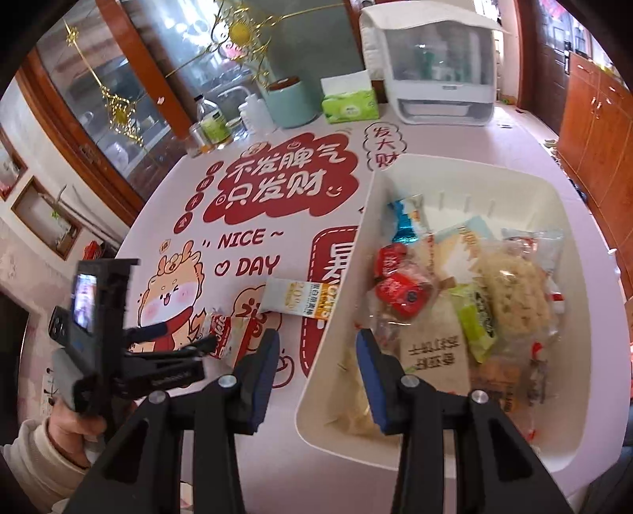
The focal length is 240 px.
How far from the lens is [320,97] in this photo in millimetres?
551

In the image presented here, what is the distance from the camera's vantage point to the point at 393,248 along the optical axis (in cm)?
24.5

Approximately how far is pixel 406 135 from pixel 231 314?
1.537ft

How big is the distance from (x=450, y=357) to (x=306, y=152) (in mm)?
463

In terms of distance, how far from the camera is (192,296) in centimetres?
35.2

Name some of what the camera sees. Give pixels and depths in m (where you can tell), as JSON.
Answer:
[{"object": "cookie packet", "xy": [222, 336]}, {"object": "bar packet", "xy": [297, 301], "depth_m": 0.273}, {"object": "white appliance", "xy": [435, 67]}, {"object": "bin", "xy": [356, 257], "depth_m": 0.211}, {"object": "green tissue pack", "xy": [348, 105], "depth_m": 0.463}, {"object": "teal pot", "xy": [285, 103], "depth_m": 0.499}]

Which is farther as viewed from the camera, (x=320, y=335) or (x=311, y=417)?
(x=320, y=335)

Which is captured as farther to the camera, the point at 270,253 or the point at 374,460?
the point at 270,253

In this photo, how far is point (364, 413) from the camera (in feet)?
0.60

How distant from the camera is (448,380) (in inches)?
6.12

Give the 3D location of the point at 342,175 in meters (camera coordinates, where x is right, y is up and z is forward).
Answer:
(0.043, 0.170, 0.398)

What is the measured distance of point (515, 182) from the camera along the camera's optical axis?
210 mm

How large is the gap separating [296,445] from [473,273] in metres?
0.25

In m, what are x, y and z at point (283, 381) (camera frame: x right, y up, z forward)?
(-0.037, -0.121, 0.247)

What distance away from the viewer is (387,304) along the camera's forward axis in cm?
19.7

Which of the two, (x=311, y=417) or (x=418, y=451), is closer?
(x=418, y=451)

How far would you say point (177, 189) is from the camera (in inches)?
23.14

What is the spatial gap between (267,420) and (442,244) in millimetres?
269
